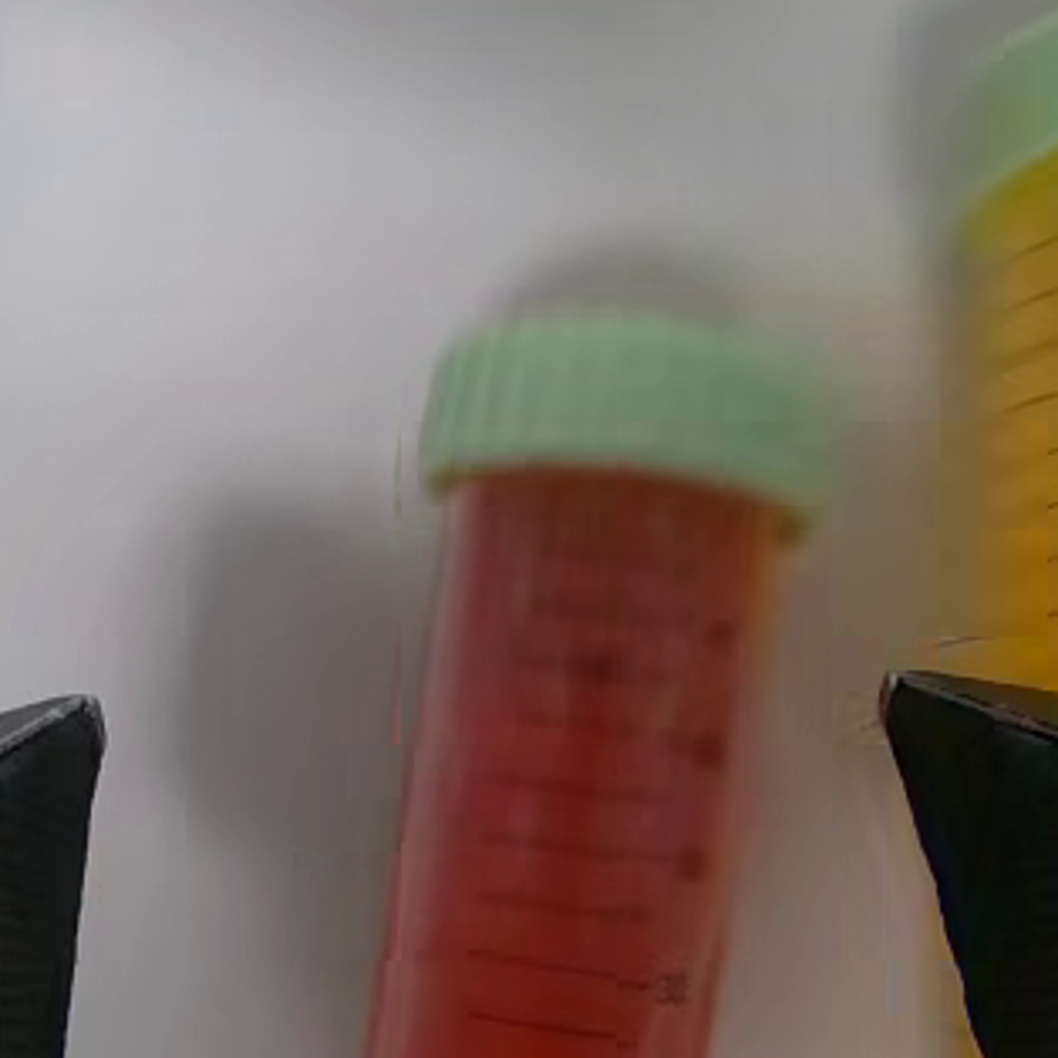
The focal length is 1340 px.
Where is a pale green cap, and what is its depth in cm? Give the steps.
Position in the image: (631, 409)
Opposite edges: (433, 395), (825, 428)
Size in the image = sqrt((825 - 433)^2 + (428 - 395)^2) = 393 px
Real size: about 3.3 cm
Depth = focal length * real size / size in the image = 1340 * 3.3 / 393 = 11.3 cm
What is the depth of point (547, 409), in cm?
10.6
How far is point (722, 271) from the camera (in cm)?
12.7
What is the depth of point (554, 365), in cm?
10.6
